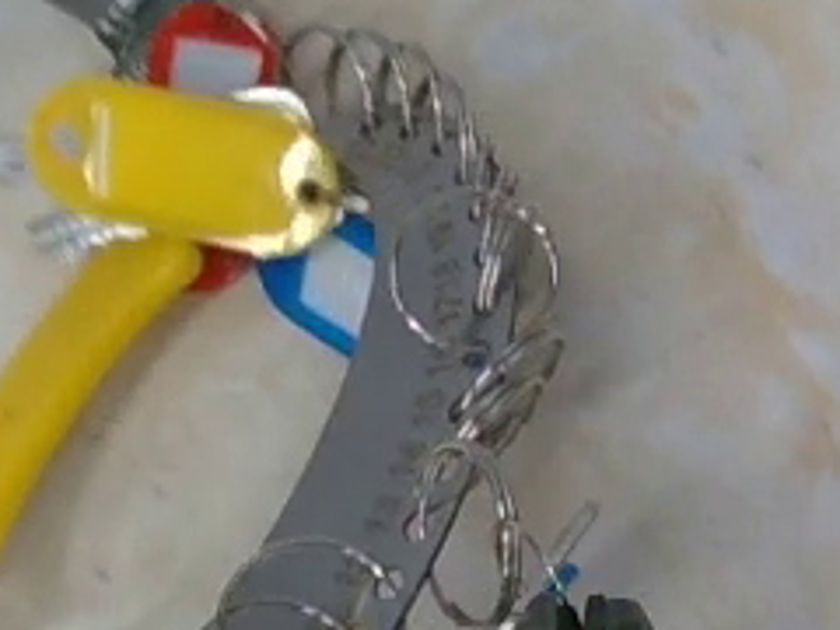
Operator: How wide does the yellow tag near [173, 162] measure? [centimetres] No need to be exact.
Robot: 2 cm
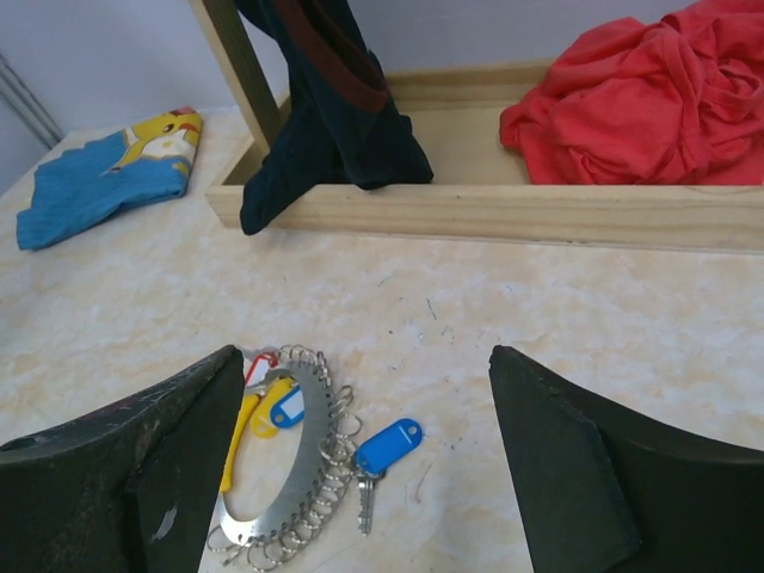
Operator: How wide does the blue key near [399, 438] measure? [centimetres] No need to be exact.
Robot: 2 cm
